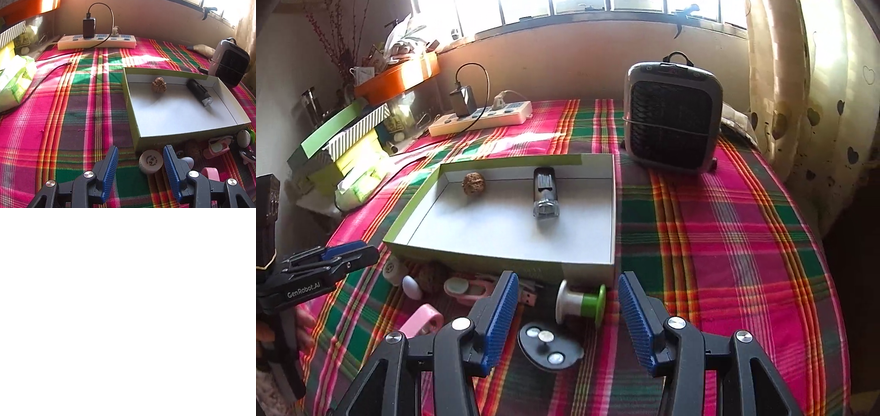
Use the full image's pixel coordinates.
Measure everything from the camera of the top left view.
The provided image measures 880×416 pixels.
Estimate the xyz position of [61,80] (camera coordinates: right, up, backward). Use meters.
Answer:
(-0.139, 0.050, -0.248)

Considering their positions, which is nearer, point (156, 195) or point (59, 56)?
point (156, 195)

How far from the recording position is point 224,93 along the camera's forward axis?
0.839 feet

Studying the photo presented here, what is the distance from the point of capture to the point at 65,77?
10.12 inches

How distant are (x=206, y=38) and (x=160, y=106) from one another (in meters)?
0.60

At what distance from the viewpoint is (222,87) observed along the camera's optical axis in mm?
262

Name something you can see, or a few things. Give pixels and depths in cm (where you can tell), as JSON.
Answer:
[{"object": "small heater", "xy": [229, 62], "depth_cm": 27.1}, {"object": "black flashlight", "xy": [199, 94], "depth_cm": 24.0}, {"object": "walnut", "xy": [158, 85], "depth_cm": 22.9}, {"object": "charger", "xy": [89, 27], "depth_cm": 35.6}, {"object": "tissue pack", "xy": [10, 83]}, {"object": "white round cap", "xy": [151, 160], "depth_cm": 13.7}]

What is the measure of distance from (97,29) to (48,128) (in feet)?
1.64

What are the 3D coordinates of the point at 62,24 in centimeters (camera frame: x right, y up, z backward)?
(-29.8, 35.6, -46.3)

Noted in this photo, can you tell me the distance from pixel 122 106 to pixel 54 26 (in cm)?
53.5

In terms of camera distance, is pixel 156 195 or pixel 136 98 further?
pixel 136 98

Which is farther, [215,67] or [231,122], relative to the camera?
[215,67]

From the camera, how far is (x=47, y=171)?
0.13 metres

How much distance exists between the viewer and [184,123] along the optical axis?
20.2 centimetres

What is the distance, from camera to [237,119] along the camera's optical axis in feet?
0.71

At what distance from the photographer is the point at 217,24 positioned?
0.49m

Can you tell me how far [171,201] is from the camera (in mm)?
118

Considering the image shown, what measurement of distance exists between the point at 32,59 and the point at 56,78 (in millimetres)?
99
